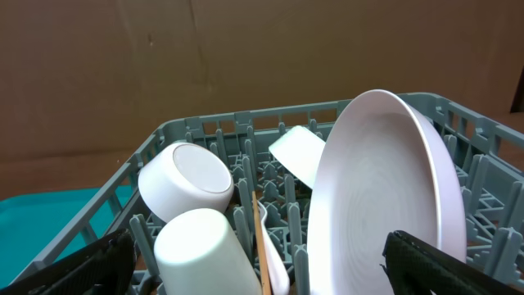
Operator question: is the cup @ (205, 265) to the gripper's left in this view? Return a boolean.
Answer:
true
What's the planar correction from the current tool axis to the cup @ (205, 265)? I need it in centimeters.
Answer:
left by 3.6 cm; down by 7.3 cm
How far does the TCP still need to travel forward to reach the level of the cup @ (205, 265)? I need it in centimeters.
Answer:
roughly 5.4 cm
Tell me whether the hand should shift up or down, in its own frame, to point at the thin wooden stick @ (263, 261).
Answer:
down
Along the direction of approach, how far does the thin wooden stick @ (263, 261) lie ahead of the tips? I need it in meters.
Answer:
roughly 0.114 m
